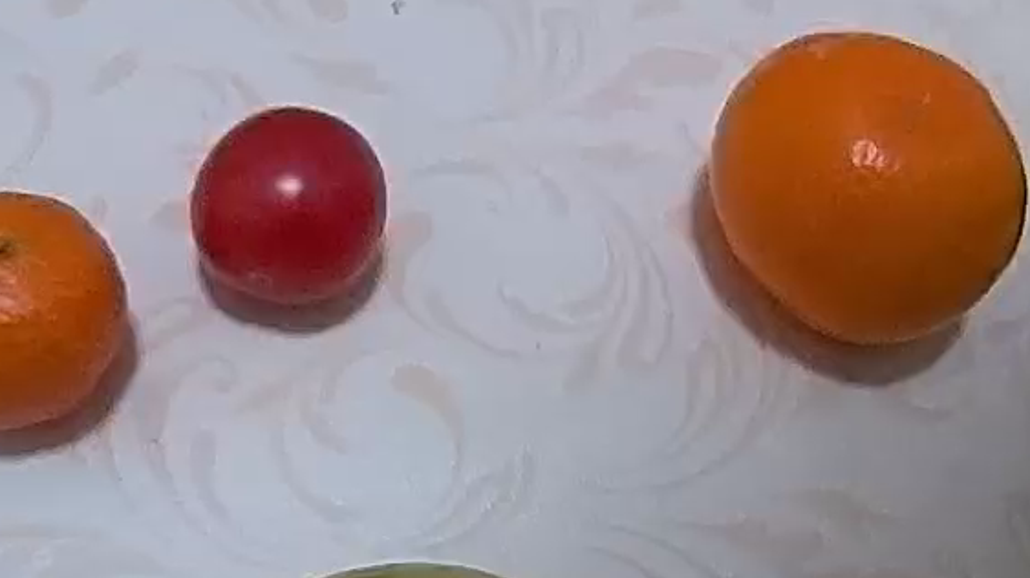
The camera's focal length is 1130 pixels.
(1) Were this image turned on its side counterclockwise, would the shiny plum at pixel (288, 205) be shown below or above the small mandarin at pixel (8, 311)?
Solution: above
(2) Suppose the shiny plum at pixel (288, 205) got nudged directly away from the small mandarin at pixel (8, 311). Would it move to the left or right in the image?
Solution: right
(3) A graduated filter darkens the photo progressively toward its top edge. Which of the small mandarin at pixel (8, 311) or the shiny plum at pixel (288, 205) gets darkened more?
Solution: the shiny plum
